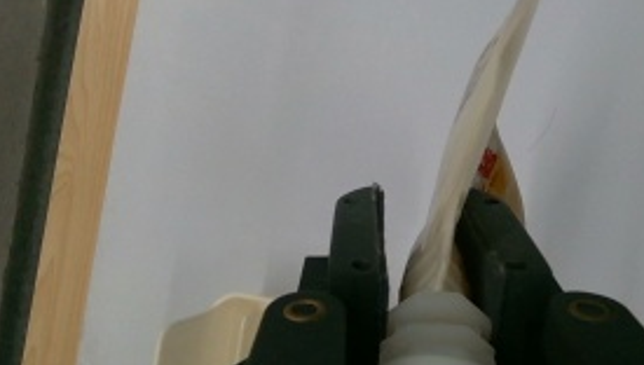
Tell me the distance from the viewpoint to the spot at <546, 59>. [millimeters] 307mm
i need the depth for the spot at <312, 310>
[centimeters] 7.5cm
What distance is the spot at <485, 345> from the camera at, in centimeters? 7.4cm
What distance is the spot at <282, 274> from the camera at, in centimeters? 36.8cm
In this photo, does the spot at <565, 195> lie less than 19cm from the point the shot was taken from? no
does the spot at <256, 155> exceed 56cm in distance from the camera no
